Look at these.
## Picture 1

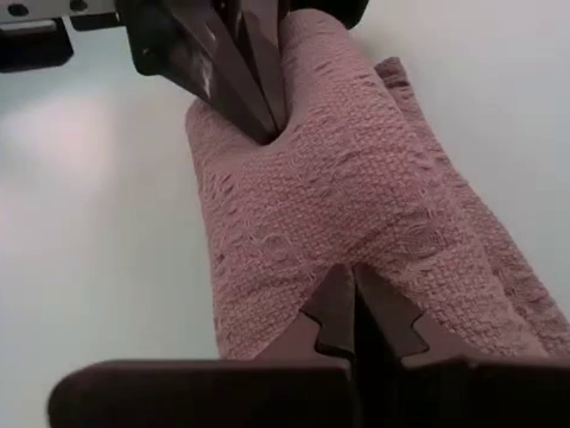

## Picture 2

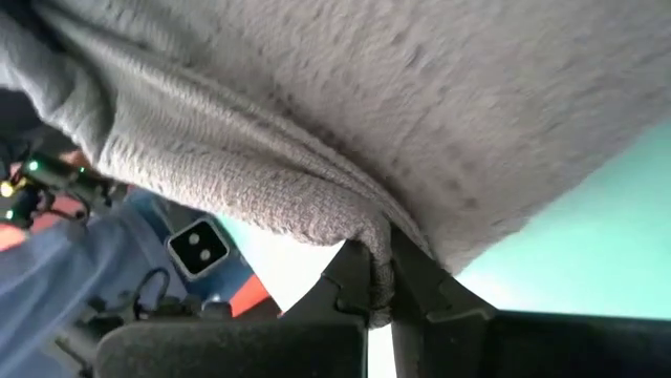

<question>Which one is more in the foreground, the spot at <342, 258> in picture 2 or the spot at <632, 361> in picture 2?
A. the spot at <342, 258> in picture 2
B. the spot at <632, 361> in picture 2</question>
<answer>B</answer>
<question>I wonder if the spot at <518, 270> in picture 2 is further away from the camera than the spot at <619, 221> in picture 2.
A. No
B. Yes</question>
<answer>B</answer>
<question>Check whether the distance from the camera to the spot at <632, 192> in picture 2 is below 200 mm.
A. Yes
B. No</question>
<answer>A</answer>
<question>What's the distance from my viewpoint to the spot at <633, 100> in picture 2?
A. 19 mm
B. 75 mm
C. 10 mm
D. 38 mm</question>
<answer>B</answer>
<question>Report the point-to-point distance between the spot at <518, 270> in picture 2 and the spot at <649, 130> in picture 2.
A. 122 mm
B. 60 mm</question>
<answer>B</answer>
